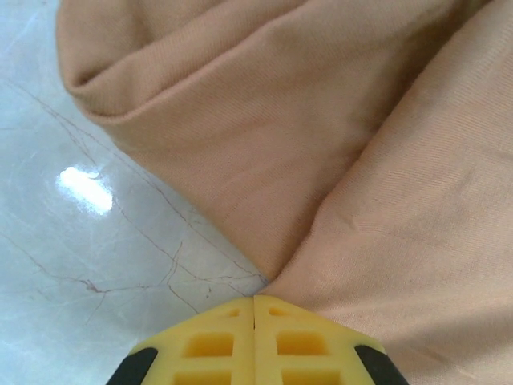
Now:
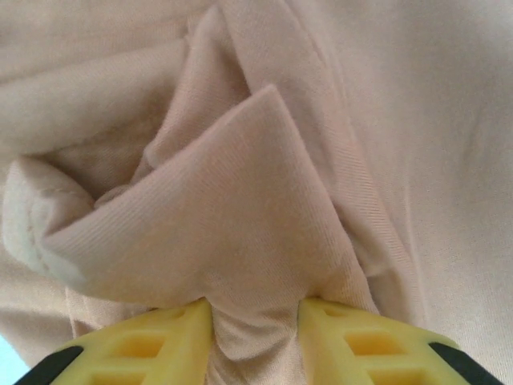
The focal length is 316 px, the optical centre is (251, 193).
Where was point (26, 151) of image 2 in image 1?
out of view
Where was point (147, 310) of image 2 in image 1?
moved
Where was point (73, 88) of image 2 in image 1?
out of view
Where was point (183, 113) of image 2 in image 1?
out of view
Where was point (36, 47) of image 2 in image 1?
out of view
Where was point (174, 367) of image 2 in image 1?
on the gripper
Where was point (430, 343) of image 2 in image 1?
on the gripper
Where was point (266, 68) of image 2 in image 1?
out of view
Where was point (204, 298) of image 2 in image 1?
moved
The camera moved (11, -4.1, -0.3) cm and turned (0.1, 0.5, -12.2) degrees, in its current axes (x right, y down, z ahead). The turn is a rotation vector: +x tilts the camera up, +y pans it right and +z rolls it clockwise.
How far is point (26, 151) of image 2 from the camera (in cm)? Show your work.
In image 1: out of view, so can't triangulate
Depth by eye ≈ 8.0 cm
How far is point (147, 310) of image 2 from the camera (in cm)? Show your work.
In image 1: it moved, so can't triangulate
Depth by eye ≈ 8.4 cm
